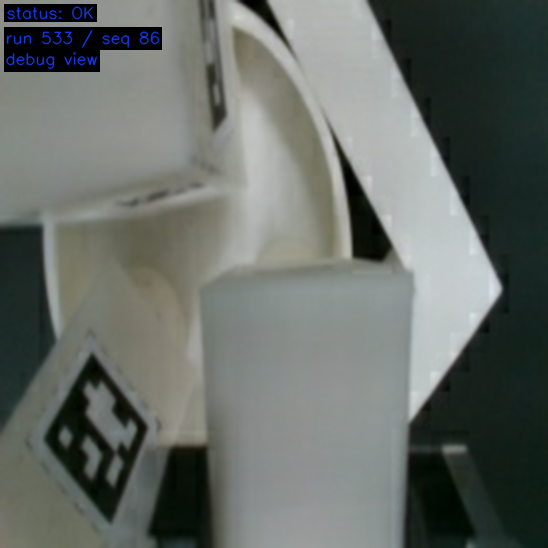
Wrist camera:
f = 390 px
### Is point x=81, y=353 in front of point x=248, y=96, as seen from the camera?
yes

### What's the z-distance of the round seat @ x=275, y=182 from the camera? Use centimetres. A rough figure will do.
14

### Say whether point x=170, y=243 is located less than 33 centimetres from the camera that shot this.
yes

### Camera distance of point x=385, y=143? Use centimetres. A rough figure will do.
12

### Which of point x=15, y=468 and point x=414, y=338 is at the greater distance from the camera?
point x=414, y=338

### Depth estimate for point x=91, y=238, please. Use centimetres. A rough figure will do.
15

